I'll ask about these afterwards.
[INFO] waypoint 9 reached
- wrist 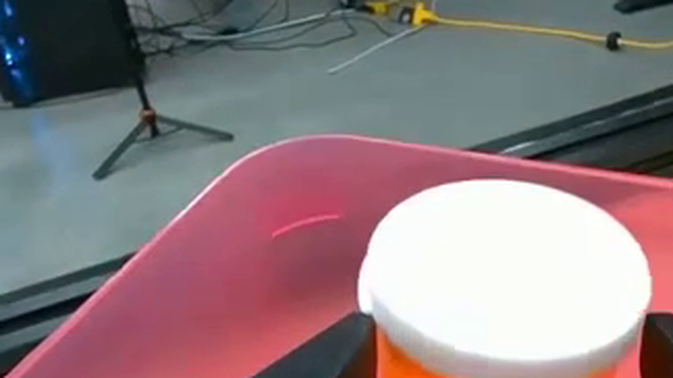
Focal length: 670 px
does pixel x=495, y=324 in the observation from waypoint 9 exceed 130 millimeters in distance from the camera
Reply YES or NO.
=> NO
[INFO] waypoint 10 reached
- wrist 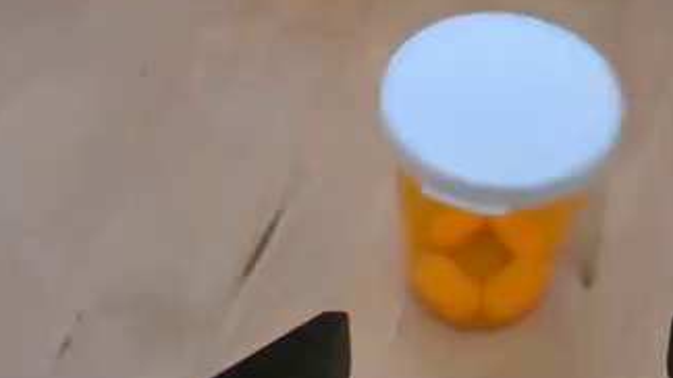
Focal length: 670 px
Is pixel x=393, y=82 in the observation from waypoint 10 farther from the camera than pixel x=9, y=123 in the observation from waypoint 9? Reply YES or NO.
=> NO
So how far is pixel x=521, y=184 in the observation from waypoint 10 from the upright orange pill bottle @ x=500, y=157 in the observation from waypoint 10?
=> 6 millimeters
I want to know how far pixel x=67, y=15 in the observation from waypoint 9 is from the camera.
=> 2287 millimeters
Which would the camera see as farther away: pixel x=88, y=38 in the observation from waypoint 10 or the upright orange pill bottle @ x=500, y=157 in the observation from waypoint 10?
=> Pixel x=88, y=38 in the observation from waypoint 10
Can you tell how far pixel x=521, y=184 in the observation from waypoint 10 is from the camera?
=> 110 millimeters
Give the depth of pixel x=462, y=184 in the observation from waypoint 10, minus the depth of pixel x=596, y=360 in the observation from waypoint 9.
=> 29 millimeters
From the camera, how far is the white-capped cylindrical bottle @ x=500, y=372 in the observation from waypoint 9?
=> 85 millimeters
